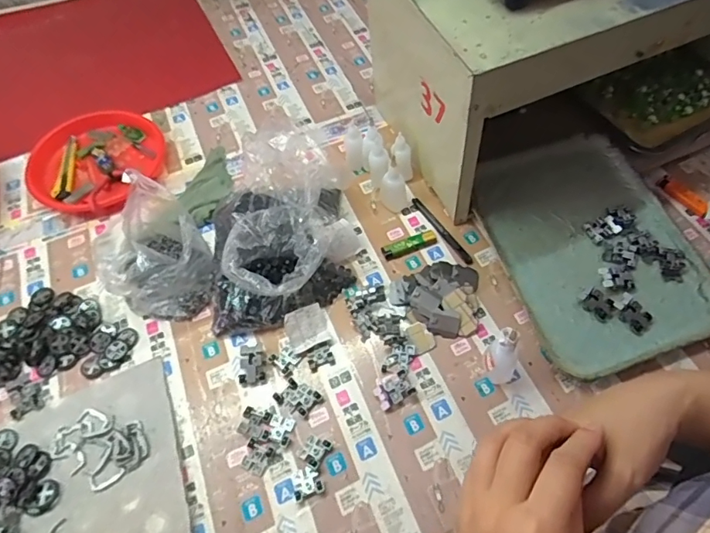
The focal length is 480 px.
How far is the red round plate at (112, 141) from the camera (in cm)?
76.3
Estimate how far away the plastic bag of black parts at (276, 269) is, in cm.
64.1
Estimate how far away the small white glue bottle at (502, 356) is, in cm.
55.0
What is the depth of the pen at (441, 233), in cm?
70.5
